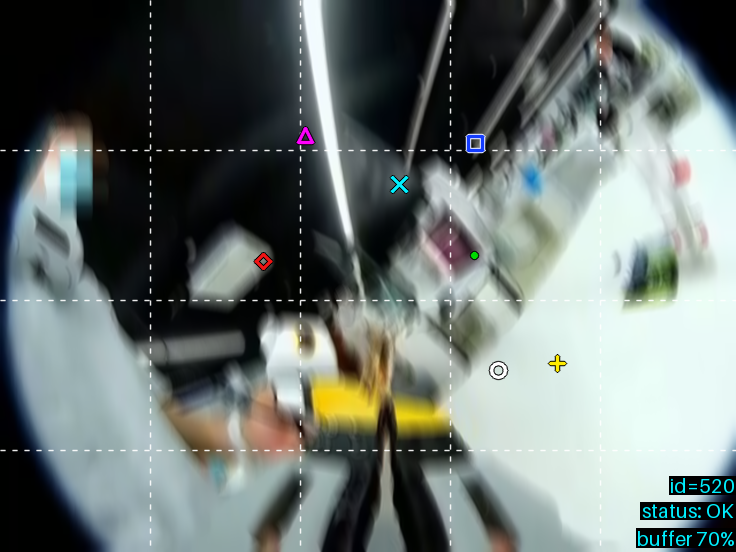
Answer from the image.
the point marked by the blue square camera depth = 473 cm
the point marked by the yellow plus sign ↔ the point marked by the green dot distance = 55 cm
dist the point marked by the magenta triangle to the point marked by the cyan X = 199 cm
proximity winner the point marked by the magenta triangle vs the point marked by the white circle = The point marked by the white circle
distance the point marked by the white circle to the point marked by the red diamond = 291 cm
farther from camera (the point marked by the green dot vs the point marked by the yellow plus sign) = The point marked by the green dot
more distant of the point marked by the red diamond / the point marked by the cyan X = The point marked by the red diamond
